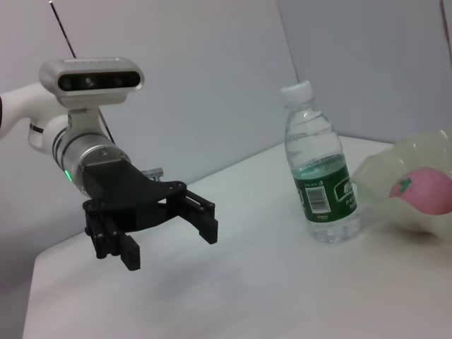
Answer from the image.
Operator: the bottle how wide
Measure in cm.
Robot: 5.7 centimetres
Operator: Which is further off, the fruit plate or the bottle?
Robot: It's the fruit plate.
Operator: Based on this photo, what's the distance between the bottle at pixel [314, 152] and the fruit plate at pixel [426, 150]? Measure in cm.
Robot: Roughly 17.2 centimetres.
Operator: Actual length of the bottle, please. Measure in cm.
Robot: Roughly 17.8 centimetres.
